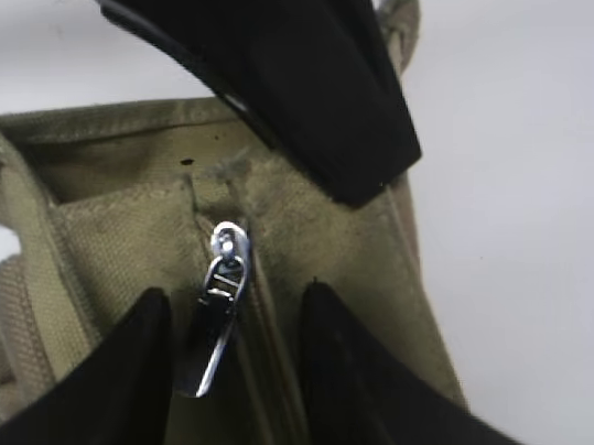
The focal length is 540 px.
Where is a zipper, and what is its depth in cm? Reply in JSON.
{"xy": [213, 324], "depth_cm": 11.5}
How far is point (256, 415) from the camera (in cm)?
12.1
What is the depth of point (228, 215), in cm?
11.6
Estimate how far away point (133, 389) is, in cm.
8.3
